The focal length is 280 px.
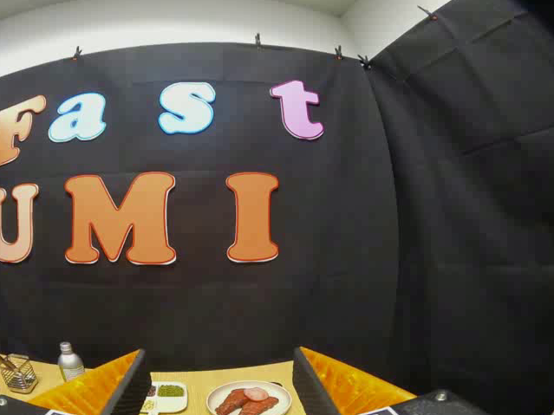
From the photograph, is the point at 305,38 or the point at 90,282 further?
the point at 305,38

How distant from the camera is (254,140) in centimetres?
90.2

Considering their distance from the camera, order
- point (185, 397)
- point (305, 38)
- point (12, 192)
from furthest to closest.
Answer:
point (305, 38) → point (12, 192) → point (185, 397)

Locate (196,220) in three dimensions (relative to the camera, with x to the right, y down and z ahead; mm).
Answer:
(-235, 42, 808)

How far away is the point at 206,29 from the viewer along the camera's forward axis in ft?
3.52

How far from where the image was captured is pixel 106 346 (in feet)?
2.24

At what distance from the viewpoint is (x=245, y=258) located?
0.83 m

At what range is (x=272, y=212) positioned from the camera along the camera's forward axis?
0.87m

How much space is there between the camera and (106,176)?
0.76 meters

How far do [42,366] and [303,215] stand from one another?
3.340 feet

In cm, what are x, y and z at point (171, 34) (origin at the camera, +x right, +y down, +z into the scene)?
(-42.4, -94.7, 101.7)

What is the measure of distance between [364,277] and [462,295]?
349mm

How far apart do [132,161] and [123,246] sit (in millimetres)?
304

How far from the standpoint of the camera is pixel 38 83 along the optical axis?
2.471 ft

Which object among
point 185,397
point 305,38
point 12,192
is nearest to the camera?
point 185,397

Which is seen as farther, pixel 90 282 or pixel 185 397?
pixel 90 282

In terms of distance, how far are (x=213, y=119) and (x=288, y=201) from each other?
393 mm

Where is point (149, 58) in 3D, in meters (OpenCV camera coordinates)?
(-0.450, -0.689, 0.883)

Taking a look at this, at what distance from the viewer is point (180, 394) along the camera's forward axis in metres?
0.51

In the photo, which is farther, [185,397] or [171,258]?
[171,258]

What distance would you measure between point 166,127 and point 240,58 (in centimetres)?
46.5

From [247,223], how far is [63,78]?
99.5cm

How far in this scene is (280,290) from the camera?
33.18 inches
